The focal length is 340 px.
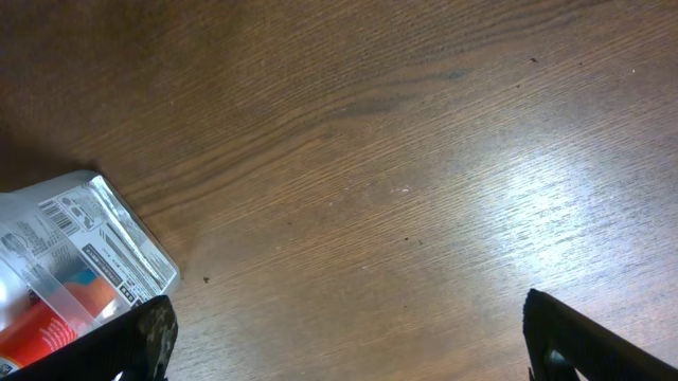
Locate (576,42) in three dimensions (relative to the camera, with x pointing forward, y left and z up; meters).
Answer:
(0.219, -0.155, 0.094)

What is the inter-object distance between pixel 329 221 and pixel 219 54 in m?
0.14

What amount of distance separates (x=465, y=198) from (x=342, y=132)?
10.4 centimetres

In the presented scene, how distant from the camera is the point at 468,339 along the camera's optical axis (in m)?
0.30

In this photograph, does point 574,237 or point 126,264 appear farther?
point 574,237

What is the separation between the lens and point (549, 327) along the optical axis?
0.08 metres

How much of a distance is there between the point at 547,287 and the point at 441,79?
19.4cm

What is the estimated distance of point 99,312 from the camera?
0.636 feet

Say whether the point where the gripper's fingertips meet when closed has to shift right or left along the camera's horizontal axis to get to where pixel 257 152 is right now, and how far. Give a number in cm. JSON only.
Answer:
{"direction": "left", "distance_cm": 5.5}

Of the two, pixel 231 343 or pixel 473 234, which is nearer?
pixel 473 234

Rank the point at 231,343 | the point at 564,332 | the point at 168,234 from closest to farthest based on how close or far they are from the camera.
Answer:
the point at 564,332 < the point at 168,234 < the point at 231,343

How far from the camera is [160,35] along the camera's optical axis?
0.722ft

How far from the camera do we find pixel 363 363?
12.24 inches

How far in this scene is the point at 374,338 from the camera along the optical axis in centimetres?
30.1

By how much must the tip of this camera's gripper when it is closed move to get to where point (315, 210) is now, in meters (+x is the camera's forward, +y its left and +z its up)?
(0.165, 0.015, 0.019)

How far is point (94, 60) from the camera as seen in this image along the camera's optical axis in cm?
22.6

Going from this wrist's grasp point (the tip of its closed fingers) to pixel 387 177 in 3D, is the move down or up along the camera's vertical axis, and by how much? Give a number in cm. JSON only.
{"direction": "up", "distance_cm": 4.4}

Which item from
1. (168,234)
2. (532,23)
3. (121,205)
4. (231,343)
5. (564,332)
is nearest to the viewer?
(564,332)

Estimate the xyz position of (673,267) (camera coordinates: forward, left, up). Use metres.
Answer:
(0.274, -0.271, -0.063)

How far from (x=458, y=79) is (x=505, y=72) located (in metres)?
0.03

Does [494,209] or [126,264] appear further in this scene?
[494,209]

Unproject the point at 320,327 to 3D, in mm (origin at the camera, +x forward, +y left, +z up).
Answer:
(298, 13, -120)

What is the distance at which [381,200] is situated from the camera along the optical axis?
0.26 metres

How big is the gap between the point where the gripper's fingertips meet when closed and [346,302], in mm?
203

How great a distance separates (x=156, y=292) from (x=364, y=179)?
167 mm

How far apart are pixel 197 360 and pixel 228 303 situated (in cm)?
7.3

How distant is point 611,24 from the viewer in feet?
0.71
